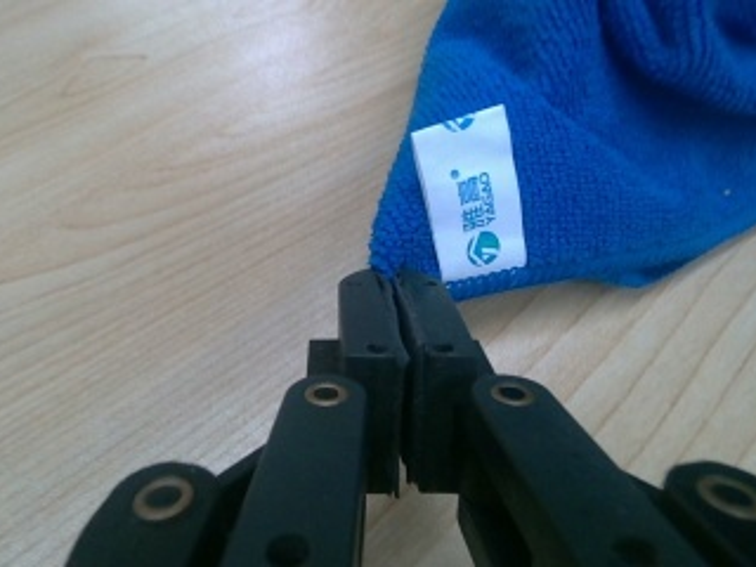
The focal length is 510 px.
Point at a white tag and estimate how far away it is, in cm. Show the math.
Position in the image: (464, 152)
Edges: (456, 120), (490, 270)
Apparent size = √((490 − 456)² + (270 − 120)²) = 154 px
Real size ≈ 3.8 cm
Depth = focal length × real size ÷ apparent size = 510 × 3.8 ÷ 154 = 12.6 cm
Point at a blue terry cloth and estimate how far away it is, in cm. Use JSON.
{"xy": [686, 109], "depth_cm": 14.3}
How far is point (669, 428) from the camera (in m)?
0.117
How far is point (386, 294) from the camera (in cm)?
10.2
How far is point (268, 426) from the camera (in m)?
0.117
